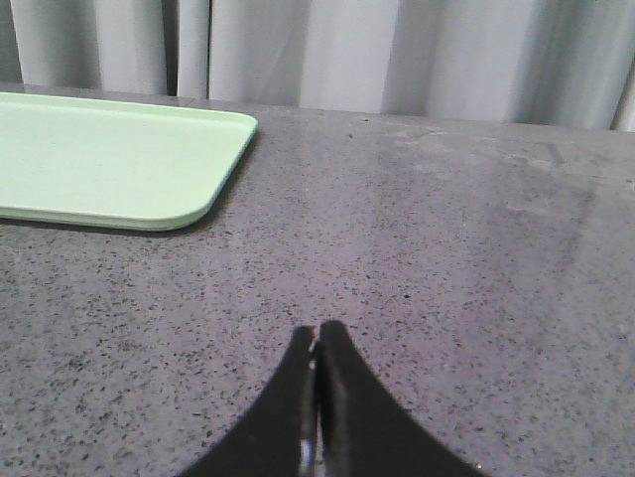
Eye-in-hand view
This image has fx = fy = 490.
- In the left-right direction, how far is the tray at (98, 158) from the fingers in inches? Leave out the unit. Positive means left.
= 7.4
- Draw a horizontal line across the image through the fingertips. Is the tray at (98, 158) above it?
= yes
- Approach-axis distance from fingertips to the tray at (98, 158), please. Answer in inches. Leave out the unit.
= 12.3
